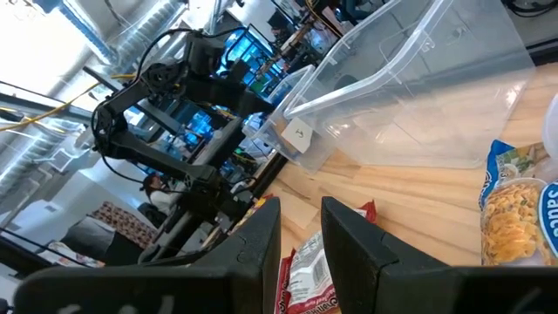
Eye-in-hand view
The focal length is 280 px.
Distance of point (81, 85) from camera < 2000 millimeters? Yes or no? No
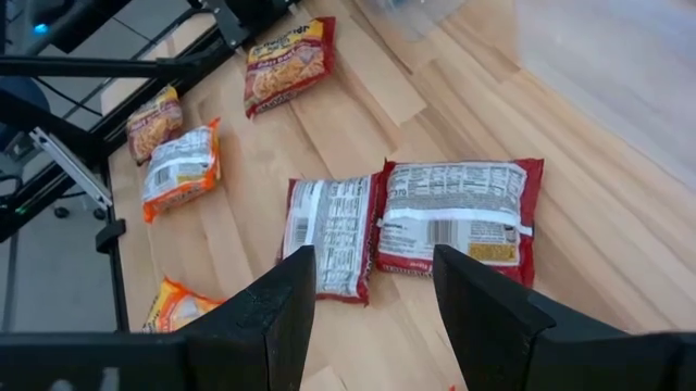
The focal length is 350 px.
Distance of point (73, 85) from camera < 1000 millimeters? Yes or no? Yes
